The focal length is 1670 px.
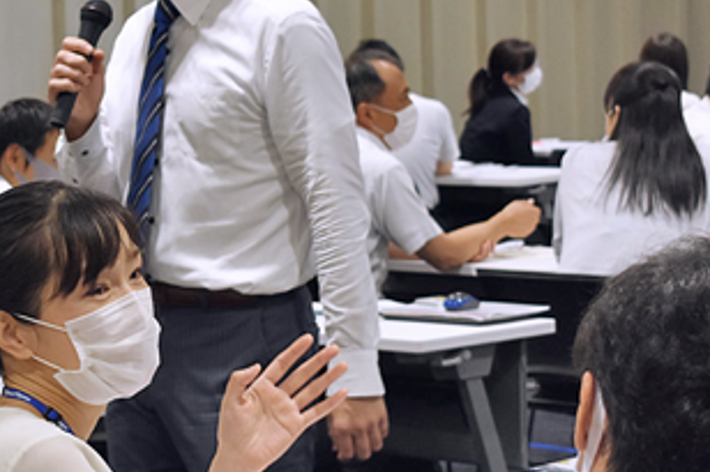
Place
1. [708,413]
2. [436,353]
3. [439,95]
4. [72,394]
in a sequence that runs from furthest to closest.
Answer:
[439,95], [436,353], [72,394], [708,413]

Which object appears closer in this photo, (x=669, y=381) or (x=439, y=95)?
(x=669, y=381)

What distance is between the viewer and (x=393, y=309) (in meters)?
4.54

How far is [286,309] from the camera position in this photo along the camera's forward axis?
2.68 metres

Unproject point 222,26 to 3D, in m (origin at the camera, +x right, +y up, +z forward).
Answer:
(-0.21, 0.34, 2.67)

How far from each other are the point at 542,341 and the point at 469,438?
0.49 metres

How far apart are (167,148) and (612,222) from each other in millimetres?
2597

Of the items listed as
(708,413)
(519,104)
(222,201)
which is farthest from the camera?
(519,104)

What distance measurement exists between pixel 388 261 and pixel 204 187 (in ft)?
9.38

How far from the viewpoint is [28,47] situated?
9279mm

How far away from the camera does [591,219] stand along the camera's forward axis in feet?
16.7

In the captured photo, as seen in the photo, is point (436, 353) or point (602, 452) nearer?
point (602, 452)

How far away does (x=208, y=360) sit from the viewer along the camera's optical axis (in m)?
2.61

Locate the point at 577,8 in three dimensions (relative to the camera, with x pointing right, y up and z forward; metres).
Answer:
(1.55, 1.60, 11.75)

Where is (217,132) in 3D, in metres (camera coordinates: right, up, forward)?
(-0.22, 0.16, 2.65)

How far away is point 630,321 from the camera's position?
4.01ft

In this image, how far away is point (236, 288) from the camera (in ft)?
8.62

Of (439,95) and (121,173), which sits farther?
(439,95)

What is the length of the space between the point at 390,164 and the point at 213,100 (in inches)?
84.1

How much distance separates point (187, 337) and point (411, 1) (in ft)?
27.5

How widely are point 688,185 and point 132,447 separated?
268 cm

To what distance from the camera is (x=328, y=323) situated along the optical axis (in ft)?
8.65

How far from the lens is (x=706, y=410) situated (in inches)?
46.7
